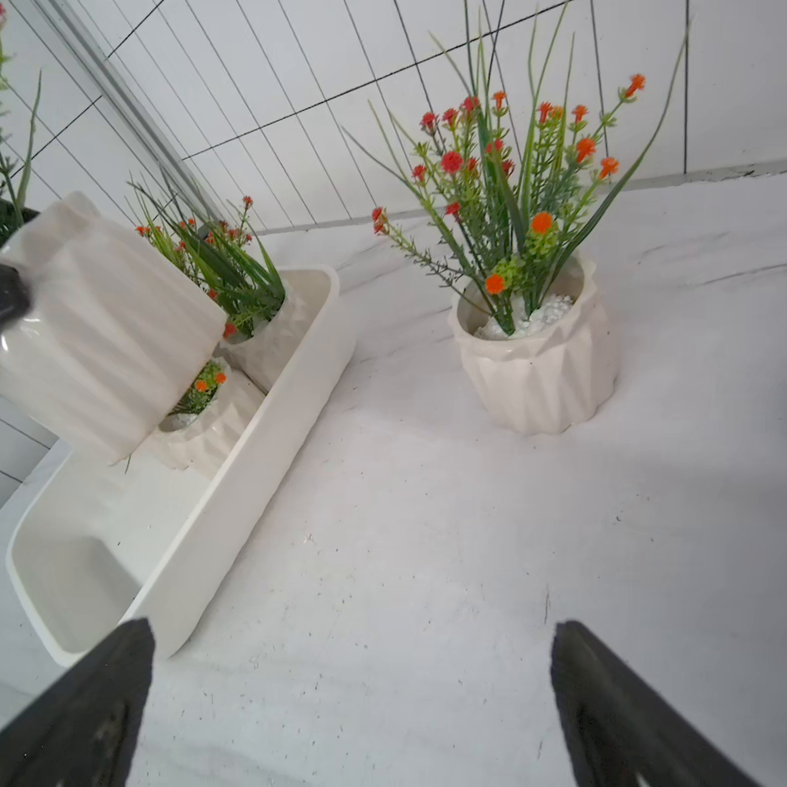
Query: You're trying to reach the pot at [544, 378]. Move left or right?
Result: right
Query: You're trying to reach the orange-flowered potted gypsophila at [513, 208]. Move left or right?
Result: right
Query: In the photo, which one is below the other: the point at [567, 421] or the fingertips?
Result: the fingertips
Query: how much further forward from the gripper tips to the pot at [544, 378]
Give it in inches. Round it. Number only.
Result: 6
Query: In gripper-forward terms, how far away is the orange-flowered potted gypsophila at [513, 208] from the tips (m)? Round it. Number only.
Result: 0.17
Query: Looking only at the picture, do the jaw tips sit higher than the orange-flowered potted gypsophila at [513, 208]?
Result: no
